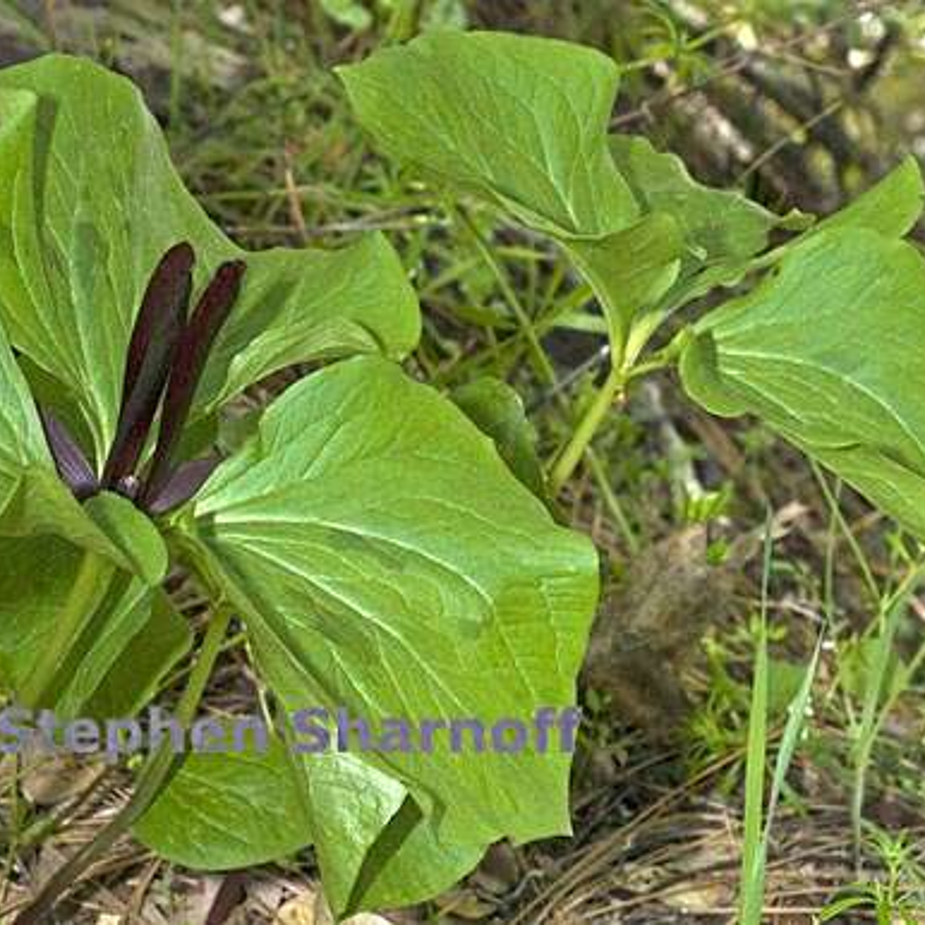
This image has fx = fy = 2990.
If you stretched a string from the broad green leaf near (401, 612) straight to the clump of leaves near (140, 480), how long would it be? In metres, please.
0.094 meters.
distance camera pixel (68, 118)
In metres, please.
0.886 meters.
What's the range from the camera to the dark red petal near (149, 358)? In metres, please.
0.837 meters.
